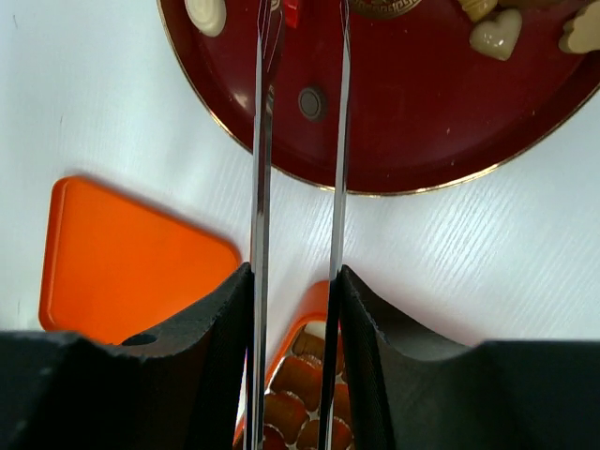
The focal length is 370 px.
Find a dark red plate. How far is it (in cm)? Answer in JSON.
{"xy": [442, 112], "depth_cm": 25.1}
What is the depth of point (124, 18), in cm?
27.7
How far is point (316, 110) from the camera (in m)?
0.253
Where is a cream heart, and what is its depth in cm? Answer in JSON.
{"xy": [494, 37], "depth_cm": 22.3}
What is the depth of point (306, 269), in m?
0.312
